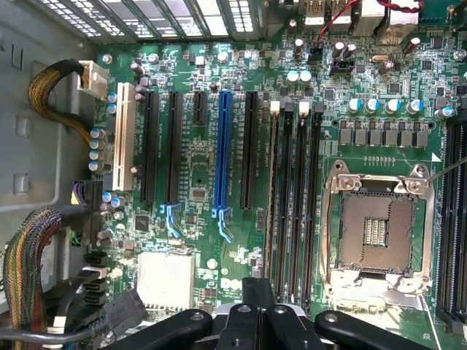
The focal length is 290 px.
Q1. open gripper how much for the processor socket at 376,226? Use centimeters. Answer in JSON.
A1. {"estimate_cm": 7.8}

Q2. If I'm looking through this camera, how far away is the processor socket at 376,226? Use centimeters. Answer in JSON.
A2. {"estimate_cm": 21.1}

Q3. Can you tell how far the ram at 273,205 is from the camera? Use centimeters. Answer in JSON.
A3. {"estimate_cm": 22.2}

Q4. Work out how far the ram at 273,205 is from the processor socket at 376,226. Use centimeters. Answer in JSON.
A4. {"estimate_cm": 7.7}

